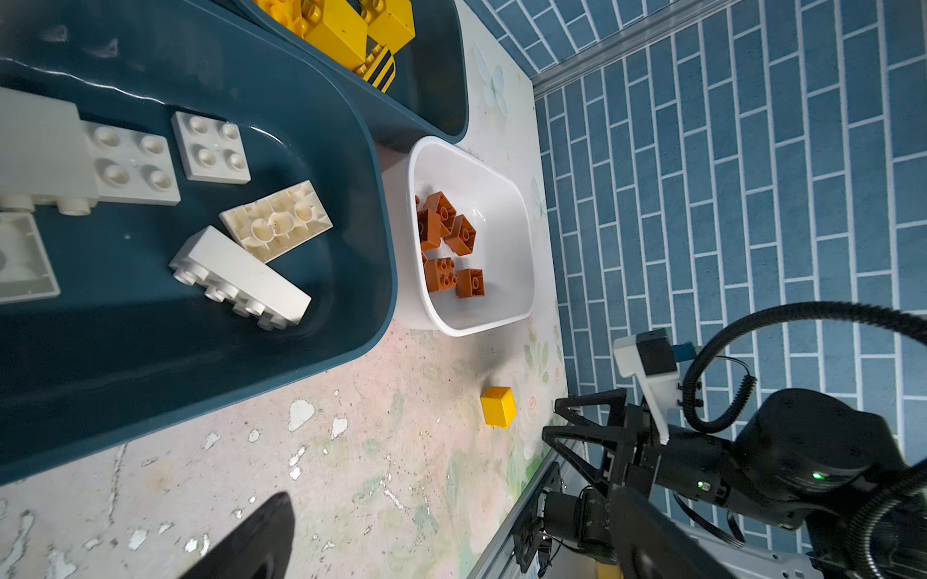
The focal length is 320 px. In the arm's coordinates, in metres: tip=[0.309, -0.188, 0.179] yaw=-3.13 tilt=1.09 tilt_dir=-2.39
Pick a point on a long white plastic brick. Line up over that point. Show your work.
Long white plastic brick: at (214, 264)
Where the gripper would land: (210, 440)
Offset right in the picture ~ -0.020 m
Offset up in the picture ~ 0.087 m
Picture right, in the arm's axes = (cos(yaw), sin(yaw)) = (cos(-3.13), sin(-3.13)) = (-1.000, -0.012)
Picture up, in the arm's axes = (-sin(yaw), cos(yaw)) = (0.012, -1.000)
Move = offset right * picture right + offset up * picture up = -0.020 * (-1.000, -0.012) + 0.087 * (0.012, -1.000) = (0.021, -0.087) m
New position = tip + move = (0.309, -0.188) + (0.021, -0.087) = (0.330, -0.275) m
Length of the move = sqrt(0.021**2 + (-0.087)**2) = 0.089 m
Lined up before moving (within 0.02 m)? 0.089 >= 0.02, so no
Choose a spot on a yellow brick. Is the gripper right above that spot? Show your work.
Yellow brick: at (497, 401)
Where the gripper would land: (210, 440)
Offset right in the picture ~ 0.308 m
Offset up in the picture ~ 0.001 m
Picture right, in the arm's axes = (cos(yaw), sin(yaw)) = (cos(-3.13), sin(-3.13)) = (-1.000, -0.012)
Picture up, in the arm's axes = (-sin(yaw), cos(yaw)) = (0.012, -1.000)
Move = offset right * picture right + offset up * picture up = 0.308 * (-1.000, -0.012) + 0.001 * (0.012, -1.000) = (-0.308, -0.005) m
New position = tip + move = (0.309, -0.188) + (-0.308, -0.005) = (0.001, -0.193) m
Length of the move = sqrt((-0.308)**2 + (-0.005)**2) = 0.308 m
Lined up (within 0.02 m)? 0.308 >= 0.02, so no
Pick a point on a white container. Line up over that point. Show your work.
White container: at (436, 167)
Where the gripper would land: (210, 440)
Offset right in the picture ~ 0.153 m
Offset up in the picture ~ 0.224 m
Picture right, in the arm's axes = (cos(yaw), sin(yaw)) = (cos(-3.13), sin(-3.13)) = (-1.000, -0.012)
Picture up, in the arm's axes = (-sin(yaw), cos(yaw)) = (0.012, -1.000)
Move = offset right * picture right + offset up * picture up = 0.153 * (-1.000, -0.012) + 0.224 * (0.012, -1.000) = (-0.150, -0.226) m
New position = tip + move = (0.309, -0.188) + (-0.150, -0.226) = (0.159, -0.414) m
Length of the move = sqrt((-0.150)**2 + (-0.226)**2) = 0.271 m
Lined up before moving (within 0.02 m)? 0.271 >= 0.02, so no
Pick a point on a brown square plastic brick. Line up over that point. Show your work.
Brown square plastic brick: at (471, 288)
Where the gripper would land: (210, 440)
Offset right in the picture ~ 0.240 m
Offset up in the picture ~ 0.127 m
Picture right, in the arm's axes = (cos(yaw), sin(yaw)) = (cos(-3.13), sin(-3.13)) = (-1.000, -0.012)
Picture up, in the arm's axes = (-sin(yaw), cos(yaw)) = (0.012, -1.000)
Move = offset right * picture right + offset up * picture up = 0.240 * (-1.000, -0.012) + 0.127 * (0.012, -1.000) = (-0.238, -0.130) m
New position = tip + move = (0.309, -0.188) + (-0.238, -0.130) = (0.071, -0.318) m
Length of the move = sqrt((-0.238)**2 + (-0.130)**2) = 0.271 m
Lined up before moving (within 0.02 m)? 0.271 >= 0.02, so no
